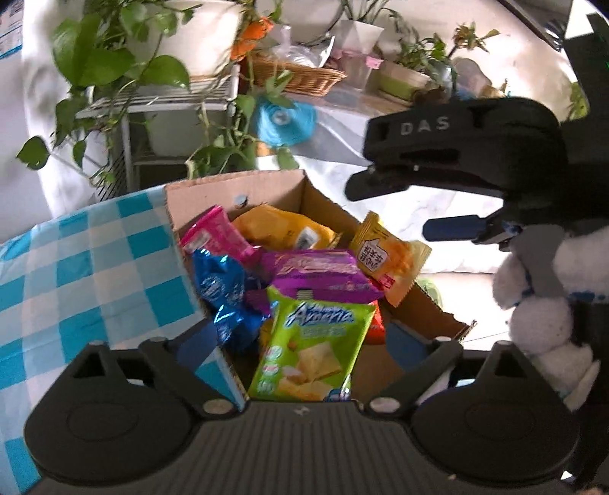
Straight-line distance, the surface at column 223, row 68 to the surface at column 135, row 130: 312 millimeters.
Relative to the camera, the surface at column 253, row 49 sits at a depth of 416 millimeters.
From the camera's viewpoint, the farther of the surface at column 252, row 118 and the surface at column 266, row 374 is the surface at column 252, row 118.
The scene depth at the surface at column 135, row 130 is 524 millimeters.
